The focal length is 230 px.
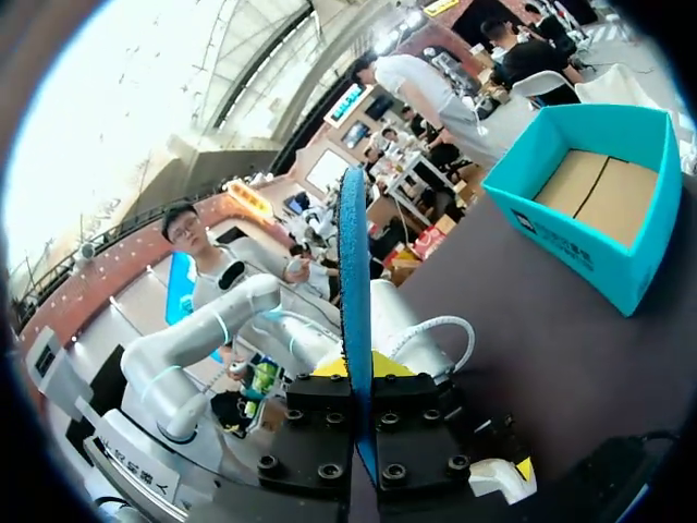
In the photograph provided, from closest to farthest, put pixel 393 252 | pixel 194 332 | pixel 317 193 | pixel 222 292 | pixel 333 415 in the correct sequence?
pixel 333 415, pixel 194 332, pixel 222 292, pixel 393 252, pixel 317 193

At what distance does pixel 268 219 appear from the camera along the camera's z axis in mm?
4550

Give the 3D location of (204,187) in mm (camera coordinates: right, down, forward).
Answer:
(-4160, -2083, 4642)

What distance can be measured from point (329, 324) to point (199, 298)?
0.579 m

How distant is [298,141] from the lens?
21.154 ft

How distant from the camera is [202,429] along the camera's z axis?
38.3 cm

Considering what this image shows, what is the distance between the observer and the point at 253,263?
2.975ft

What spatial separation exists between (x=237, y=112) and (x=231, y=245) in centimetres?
579.6

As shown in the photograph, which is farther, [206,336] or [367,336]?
[206,336]

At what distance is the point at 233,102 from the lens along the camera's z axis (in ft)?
12.693

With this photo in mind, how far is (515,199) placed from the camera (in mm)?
307

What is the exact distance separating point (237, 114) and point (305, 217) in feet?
14.387

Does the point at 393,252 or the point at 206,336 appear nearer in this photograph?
the point at 206,336

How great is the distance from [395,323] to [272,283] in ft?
1.361

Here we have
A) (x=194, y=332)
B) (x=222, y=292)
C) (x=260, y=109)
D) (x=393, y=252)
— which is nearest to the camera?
(x=194, y=332)

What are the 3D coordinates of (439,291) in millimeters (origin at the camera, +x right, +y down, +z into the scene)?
(203, 63, 596)

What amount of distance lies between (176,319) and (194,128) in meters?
4.866

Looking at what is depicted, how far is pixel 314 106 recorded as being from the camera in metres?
5.918

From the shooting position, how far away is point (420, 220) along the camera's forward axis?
2.450 meters

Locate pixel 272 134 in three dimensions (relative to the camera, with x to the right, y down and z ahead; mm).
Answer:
(-2872, -4194, 5921)

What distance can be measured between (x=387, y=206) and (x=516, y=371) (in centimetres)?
242.5

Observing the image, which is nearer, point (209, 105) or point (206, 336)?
point (206, 336)

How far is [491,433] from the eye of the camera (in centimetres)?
19.0
